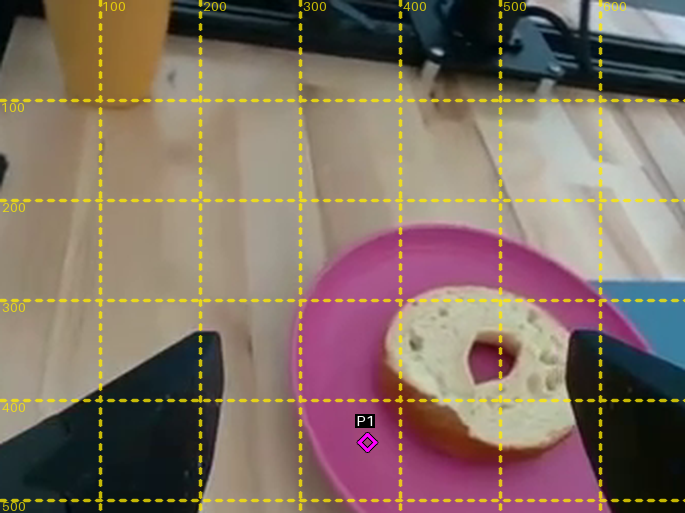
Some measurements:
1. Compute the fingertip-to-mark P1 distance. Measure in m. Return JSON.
{"value_m": 0.195}
